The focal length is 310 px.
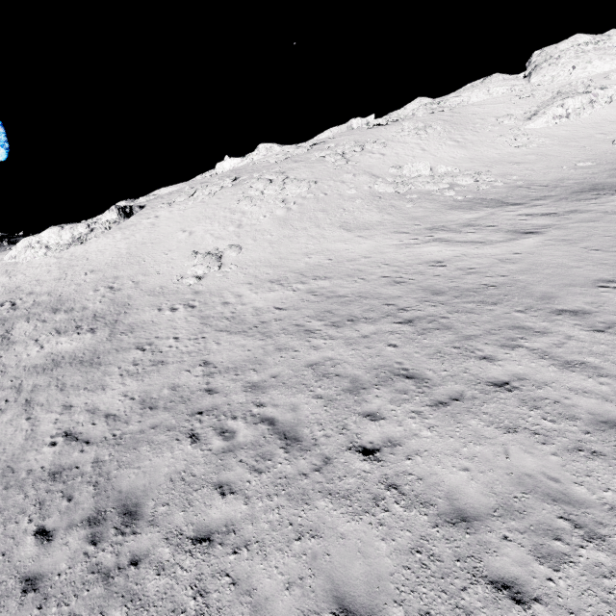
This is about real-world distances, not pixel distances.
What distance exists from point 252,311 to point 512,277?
12138 millimetres

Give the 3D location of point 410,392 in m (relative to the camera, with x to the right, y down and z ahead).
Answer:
(2.95, 2.42, 8.86)

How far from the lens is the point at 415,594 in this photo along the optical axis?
4.98m

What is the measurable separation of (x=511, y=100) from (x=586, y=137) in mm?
15956

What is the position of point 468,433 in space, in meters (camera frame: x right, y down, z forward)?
(3.82, 2.99, 7.34)

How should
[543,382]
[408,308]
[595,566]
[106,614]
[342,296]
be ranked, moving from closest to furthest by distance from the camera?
[595,566] → [106,614] → [543,382] → [408,308] → [342,296]

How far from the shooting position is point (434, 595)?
16.2 feet

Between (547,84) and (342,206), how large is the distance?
44416mm

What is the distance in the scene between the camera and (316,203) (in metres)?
27.2

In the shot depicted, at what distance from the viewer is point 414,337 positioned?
11.1 meters

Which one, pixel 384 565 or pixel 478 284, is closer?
pixel 384 565

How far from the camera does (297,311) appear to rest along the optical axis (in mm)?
15008

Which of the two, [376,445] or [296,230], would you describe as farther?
[296,230]

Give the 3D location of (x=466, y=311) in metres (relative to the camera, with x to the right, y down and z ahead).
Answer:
(6.07, 0.13, 11.81)

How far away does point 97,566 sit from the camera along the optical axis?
6426 millimetres

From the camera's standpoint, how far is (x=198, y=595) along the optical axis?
559 centimetres

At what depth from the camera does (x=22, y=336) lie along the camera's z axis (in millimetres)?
18484

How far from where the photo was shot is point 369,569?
17.7ft

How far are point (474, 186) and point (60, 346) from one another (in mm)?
31877

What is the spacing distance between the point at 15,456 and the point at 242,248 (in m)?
17.2

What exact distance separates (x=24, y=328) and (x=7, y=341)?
4.51 ft

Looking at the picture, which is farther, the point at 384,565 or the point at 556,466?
the point at 556,466

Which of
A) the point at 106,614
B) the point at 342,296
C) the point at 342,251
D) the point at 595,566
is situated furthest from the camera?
the point at 342,251
